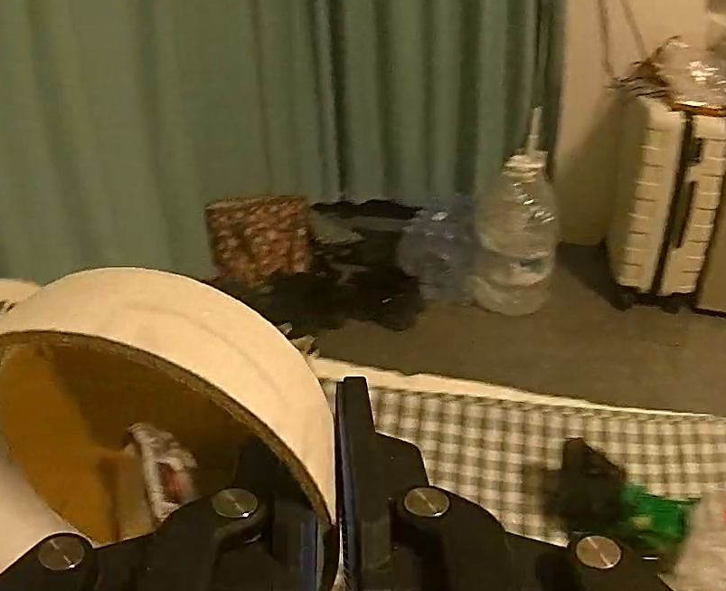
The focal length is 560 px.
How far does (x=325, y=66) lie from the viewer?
1.894m

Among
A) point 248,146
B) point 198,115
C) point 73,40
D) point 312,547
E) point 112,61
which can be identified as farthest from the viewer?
point 248,146

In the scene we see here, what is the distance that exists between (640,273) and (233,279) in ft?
4.050

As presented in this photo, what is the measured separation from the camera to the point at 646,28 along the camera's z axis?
1505 mm

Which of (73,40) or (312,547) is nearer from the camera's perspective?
(312,547)

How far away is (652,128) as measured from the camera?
131.5 cm

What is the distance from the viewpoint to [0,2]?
0.679m

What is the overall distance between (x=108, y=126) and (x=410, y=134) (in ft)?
4.042

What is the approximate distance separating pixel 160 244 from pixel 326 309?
1.634ft

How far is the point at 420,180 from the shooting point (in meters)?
2.095

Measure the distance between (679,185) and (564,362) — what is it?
595 mm

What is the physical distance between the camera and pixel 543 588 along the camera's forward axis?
0.228 ft

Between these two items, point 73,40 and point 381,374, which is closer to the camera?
point 381,374

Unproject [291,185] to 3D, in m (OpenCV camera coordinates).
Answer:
(-0.259, -0.398, 1.998)

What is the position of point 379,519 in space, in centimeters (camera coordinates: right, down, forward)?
(0.3, 3.4, 8.0)

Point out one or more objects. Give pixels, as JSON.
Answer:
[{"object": "wide cardboard ring", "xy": [145, 338]}]

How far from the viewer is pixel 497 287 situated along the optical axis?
61.66 inches

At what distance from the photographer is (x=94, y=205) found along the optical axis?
1.001 meters
